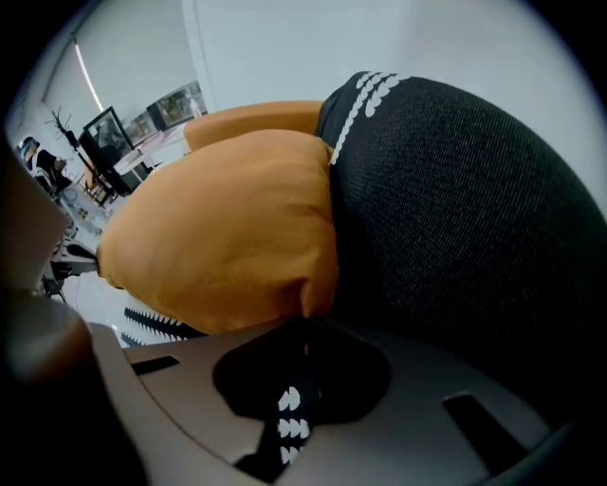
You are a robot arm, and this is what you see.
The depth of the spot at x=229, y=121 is 36.8 cm.
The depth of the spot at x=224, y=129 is 38.3 cm.
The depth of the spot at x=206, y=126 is 37.0 cm.
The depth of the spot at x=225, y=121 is 36.9 cm.
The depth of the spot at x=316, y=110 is 34.3 cm.
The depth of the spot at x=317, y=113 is 35.0 cm.
